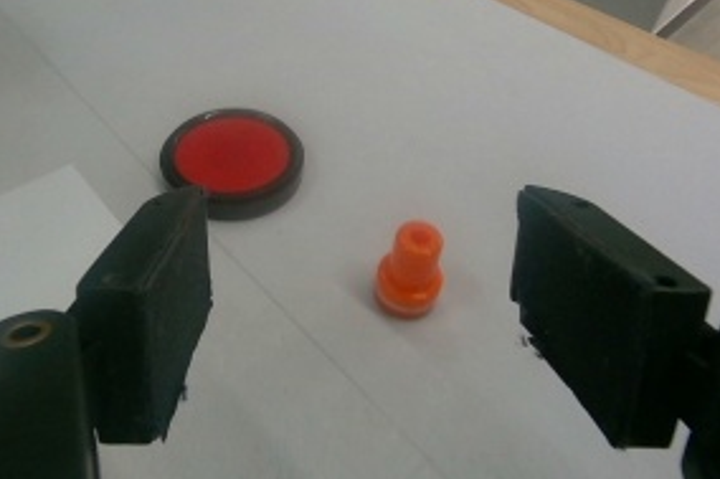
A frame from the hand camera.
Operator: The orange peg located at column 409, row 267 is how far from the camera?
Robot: The depth is 20 centimeters.
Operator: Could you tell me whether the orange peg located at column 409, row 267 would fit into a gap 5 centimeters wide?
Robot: Yes
